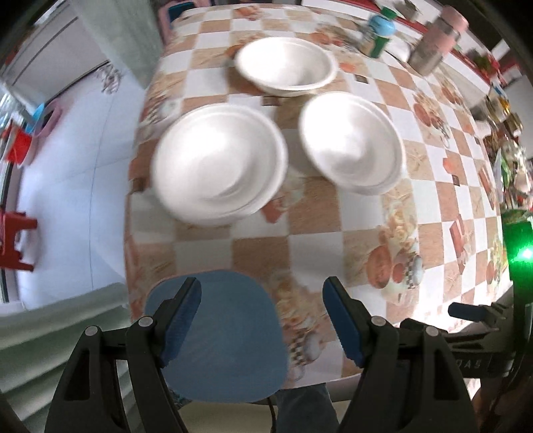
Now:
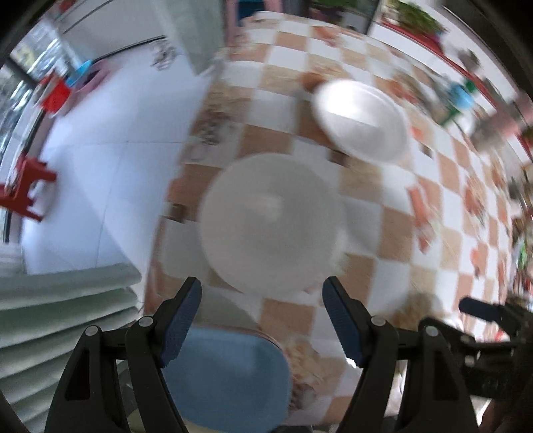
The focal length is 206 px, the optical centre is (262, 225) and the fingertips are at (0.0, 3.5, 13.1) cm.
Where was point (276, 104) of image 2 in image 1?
[208, 76]
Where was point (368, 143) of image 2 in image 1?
[296, 81]
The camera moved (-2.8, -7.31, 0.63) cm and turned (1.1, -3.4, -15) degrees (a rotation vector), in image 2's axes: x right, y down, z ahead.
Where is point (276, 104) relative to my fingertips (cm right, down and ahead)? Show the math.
Match in image 1: (208, 76)
Lens distortion: too large to triangulate
Depth ~ 26.4 cm
Right of the camera ~ 2.1 cm
Down from the camera ~ -17.8 cm
From the fingertips = (right, down, depth) - fingertips = (2.1, -17.8, 26.4) - (0.0, 3.5, 13.1) = (2.1, -21.3, 13.3) cm
Between the fingers? no
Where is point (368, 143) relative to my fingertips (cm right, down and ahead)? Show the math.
Match in image 1: (296, 81)
Lens distortion: too large to triangulate
Depth ~ 24.3 cm
Right of the camera ~ 14.9 cm
Down from the camera ~ -11.4 cm
From the fingertips = (right, down, depth) - fingertips = (14.9, -11.4, 24.3) - (0.0, 3.5, 13.1) = (14.9, -14.9, 11.2) cm
Between the fingers? no
